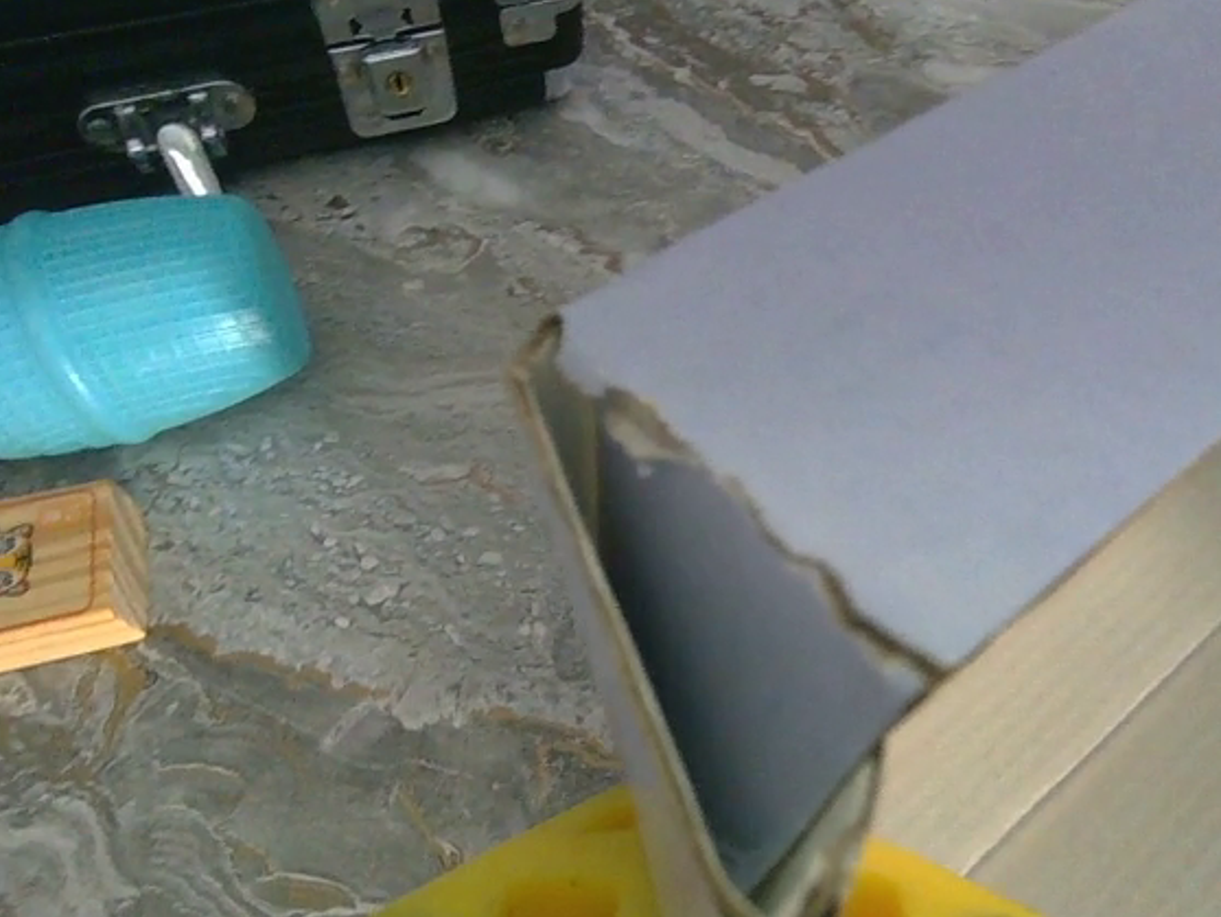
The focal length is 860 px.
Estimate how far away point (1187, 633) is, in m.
0.175
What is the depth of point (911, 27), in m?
0.270
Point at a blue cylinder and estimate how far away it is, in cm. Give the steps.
Position in the image: (132, 318)
Endpoints: (116, 202), (147, 438)
Apparent span = √((147 − 116)² + (438 − 202)²) = 238 px
Actual span ≈ 4.4 cm
Distance from the camera = focal length × actual span ÷ apparent span = 860 × 4.4 ÷ 238 = 15.9 cm
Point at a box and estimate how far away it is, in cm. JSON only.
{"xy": [948, 432], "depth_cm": 5.5}
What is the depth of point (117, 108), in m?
0.183
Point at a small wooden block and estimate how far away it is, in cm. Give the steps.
Position in the image: (57, 556)
Endpoints: (39, 495), (69, 654)
Apparent span = √((69 − 39)² + (654 − 495)²) = 162 px
Actual span ≈ 3.1 cm
Distance from the camera = focal length × actual span ÷ apparent span = 860 × 3.1 ÷ 162 = 16.5 cm
